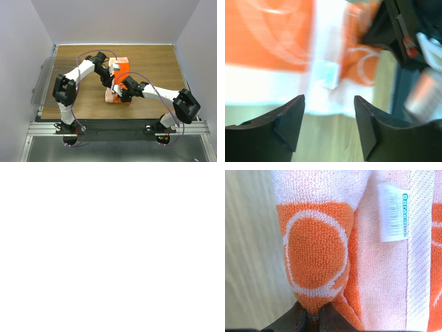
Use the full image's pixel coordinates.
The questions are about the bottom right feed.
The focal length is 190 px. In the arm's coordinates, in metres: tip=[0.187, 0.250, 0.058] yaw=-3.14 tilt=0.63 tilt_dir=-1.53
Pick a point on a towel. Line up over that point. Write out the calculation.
Towel: at (317, 248)
Going straight down, the gripper lands at: (318, 284)
Error right in the picture ≈ 0.004 m
Error up in the picture ≈ 0.043 m
Picture right, in the arm's axes = (cos(yaw), sin(yaw)) = (cos(-3.14), sin(-3.14)) = (-1.000, -0.002)
Picture up, in the arm's axes = (-sin(yaw), cos(yaw)) = (0.002, -1.000)
Move = error right × picture right + error up × picture up = 0.004 × (-1.000, -0.002) + 0.043 × (0.002, -1.000) = (-0.004, -0.043) m
Goal = tip + move = (0.187, 0.250) + (-0.004, -0.043) = (0.183, 0.207) m
Distance to move = √((-0.004)² + (-0.043)²) = 0.043 m
Lined up to begin with (within 0.02 m)? 0.043 ≥ 0.02, so no
